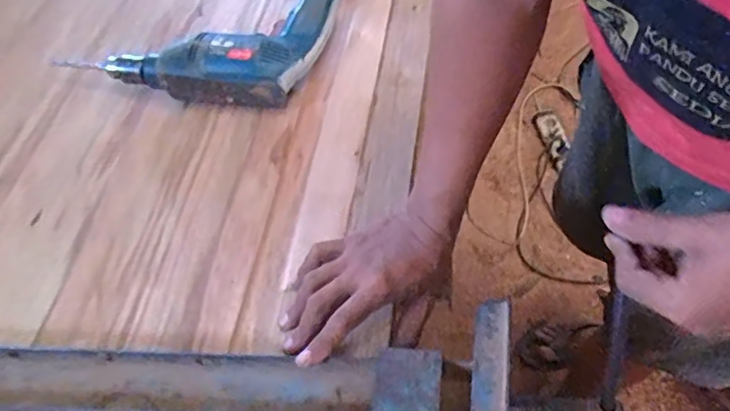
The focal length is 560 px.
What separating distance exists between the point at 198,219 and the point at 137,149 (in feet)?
0.458

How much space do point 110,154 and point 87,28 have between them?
0.247 metres

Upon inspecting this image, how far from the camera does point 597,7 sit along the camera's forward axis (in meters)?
0.317

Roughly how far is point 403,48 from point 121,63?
1.068 ft

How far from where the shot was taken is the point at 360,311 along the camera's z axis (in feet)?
1.526

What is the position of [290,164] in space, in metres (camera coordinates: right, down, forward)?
(-0.077, -0.046, 0.635)

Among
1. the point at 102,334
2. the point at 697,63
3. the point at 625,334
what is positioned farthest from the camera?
the point at 625,334

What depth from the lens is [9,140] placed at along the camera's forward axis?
0.715 metres

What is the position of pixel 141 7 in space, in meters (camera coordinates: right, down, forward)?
(-0.308, -0.282, 0.842)

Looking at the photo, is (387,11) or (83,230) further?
(387,11)

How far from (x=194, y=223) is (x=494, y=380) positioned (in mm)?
348

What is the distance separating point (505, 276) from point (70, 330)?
1.087 meters

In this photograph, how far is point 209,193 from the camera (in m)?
0.631

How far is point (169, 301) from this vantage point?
0.568m

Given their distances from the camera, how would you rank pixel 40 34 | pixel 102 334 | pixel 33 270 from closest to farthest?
pixel 102 334
pixel 33 270
pixel 40 34

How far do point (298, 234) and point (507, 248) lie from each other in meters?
1.008

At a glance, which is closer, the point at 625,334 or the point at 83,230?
the point at 83,230

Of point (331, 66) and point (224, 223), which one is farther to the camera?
point (331, 66)

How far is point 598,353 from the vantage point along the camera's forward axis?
3.809 feet

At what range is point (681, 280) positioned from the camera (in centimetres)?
33.0

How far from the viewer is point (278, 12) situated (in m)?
0.793

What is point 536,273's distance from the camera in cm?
144.1

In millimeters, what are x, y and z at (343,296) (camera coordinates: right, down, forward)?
(-15, 75, 480)
